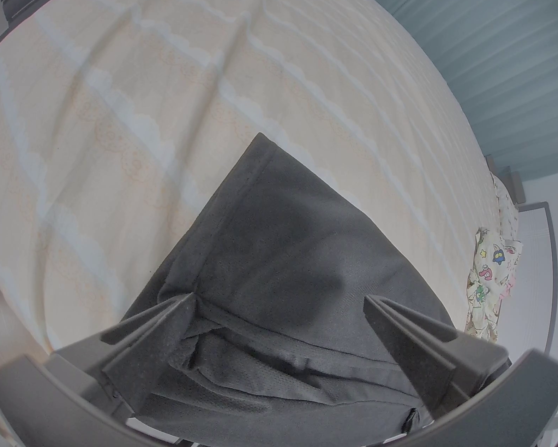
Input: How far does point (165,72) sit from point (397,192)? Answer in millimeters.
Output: 254 mm
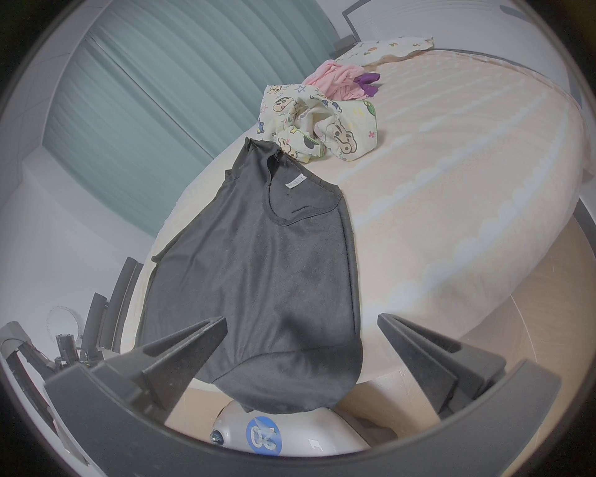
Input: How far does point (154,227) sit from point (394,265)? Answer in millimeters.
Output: 2755 mm
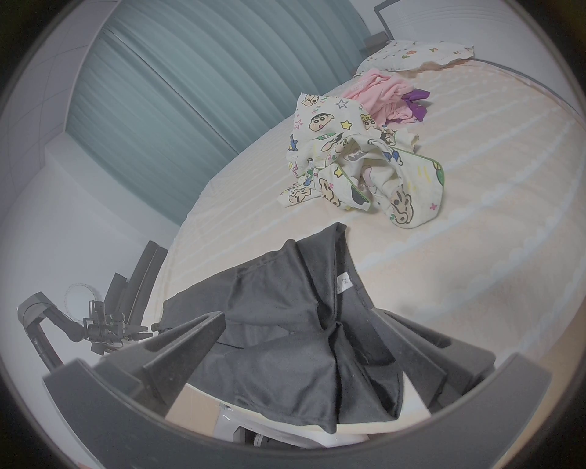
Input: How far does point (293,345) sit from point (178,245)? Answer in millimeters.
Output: 889 mm
